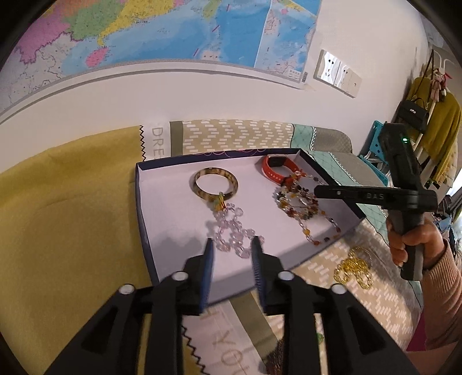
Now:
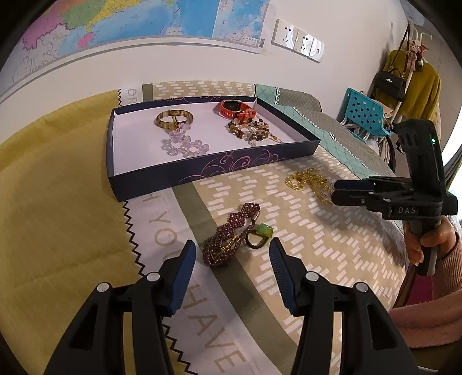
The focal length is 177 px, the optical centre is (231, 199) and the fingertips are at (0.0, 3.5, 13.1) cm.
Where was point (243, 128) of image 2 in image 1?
[293, 200]
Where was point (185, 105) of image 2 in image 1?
[225, 161]
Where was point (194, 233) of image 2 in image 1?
[258, 349]
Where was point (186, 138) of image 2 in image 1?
[237, 224]
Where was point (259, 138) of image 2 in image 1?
[309, 216]
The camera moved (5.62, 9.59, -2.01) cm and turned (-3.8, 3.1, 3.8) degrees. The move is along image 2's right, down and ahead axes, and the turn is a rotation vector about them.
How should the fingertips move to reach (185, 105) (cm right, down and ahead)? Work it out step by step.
Match in image 1: (225, 161)
Lens distortion: too large to triangulate
Depth ~ 28.3 cm
Right of the camera ~ -8.4 cm
Down from the camera ~ -17.1 cm
From the fingertips = (right, down, depth) - fingertips = (-8.4, -17.1, 28.3) - (0.0, 3.5, 13.1) = (-8.4, -20.6, 15.2) cm
Between the fingers? no
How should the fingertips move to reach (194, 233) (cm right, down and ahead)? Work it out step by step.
Match in image 1: (258, 349)
Lens distortion: too large to triangulate
Depth ~ 14.3 cm
Right of the camera = (x - centre x) * depth / focal length = (194 - 231) * 14.3 / 177 = -3.0 cm
Down from the camera = (y - centre y) * depth / focal length = (233 - 199) * 14.3 / 177 = 2.7 cm
From the fingertips = (right, down, depth) - fingertips = (-3.0, 2.7, 14.3) - (0.0, 3.5, 13.1) = (-3.0, -0.8, 1.2) cm
Between the fingers? maybe
